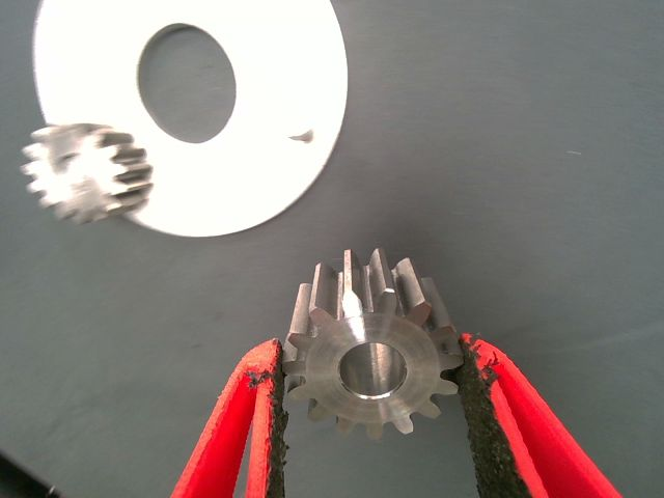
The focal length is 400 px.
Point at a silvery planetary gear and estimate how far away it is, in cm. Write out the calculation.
Position in the image: (371, 341)
Edges: (291, 325), (461, 362)
Size in pixels = sqrt((461 - 291)**2 + (362 - 325)**2) = 174 px
Physical size ~ 3.9 cm
Distance from the camera = focal length * physical size / size in pixels = 400 * 3.9 / 174 = 9.0 cm
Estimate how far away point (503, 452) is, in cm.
6.9
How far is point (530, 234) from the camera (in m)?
0.185
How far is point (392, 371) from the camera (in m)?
0.093
